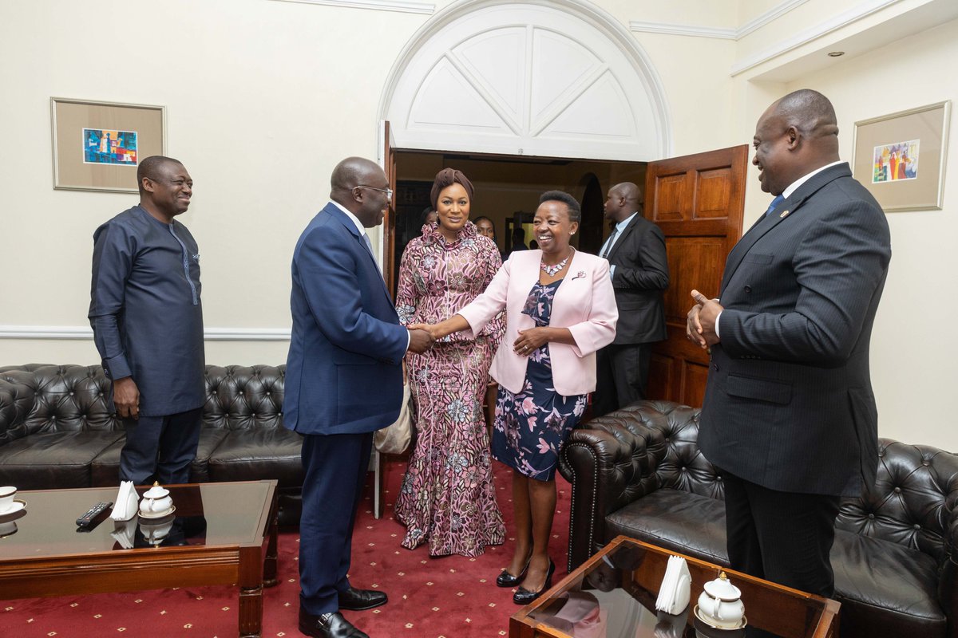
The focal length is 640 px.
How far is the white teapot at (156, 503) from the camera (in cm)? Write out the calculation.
Endpoints: (155, 482), (155, 519)
Real size ≈ 13.0 cm
Size in the image = 519 − 482 = 37 px
Depth = focal length × real size ÷ size in the image = 640 × 13.0 ÷ 37 = 224.9 cm
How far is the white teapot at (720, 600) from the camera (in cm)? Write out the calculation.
Endpoints: (721, 571), (721, 629)
Real size ≈ 14.9 cm
Size in the image = 629 − 571 = 58 px
Depth = focal length × real size ÷ size in the image = 640 × 14.9 ÷ 58 = 164.4 cm
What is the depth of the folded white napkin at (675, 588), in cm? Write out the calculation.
Endpoints: (684, 558), (667, 614)
Real size ≈ 15.8 cm
Size in the image = √((684 − 667)² + (614 − 558)²) = 59 px
Depth = focal length × real size ÷ size in the image = 640 × 15.8 ÷ 59 = 171.4 cm
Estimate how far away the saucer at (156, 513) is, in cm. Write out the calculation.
Endpoints: (138, 513), (174, 512)
Real size ≈ 12.5 cm
Size in the image = √((174 − 138)² + (513 − 512)²) = 36 px
Depth = focal length × real size ÷ size in the image = 640 × 12.5 ÷ 36 = 222.2 cm
